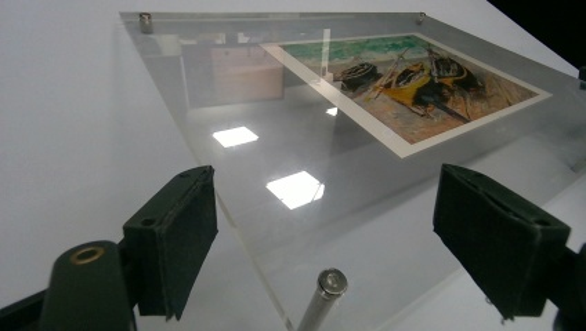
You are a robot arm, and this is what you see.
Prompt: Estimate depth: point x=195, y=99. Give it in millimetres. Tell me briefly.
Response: The camera is 194 millimeters from point x=195, y=99.

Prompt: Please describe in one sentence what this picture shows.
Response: A wrist or hand-held camera looks past two dark gripper fingers at a clear, reflective panel with metal posts at its corners and a white-bordered picture of boats on a shore.

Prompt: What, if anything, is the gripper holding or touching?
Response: Nothing appears to be held.

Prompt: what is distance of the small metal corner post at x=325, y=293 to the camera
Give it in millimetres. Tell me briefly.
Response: The small metal corner post at x=325, y=293 sits about 67 millimeters away.

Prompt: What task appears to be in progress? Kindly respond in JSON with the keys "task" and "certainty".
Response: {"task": "approaching or inspecting a clear panel that displays a picture", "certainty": "low"}

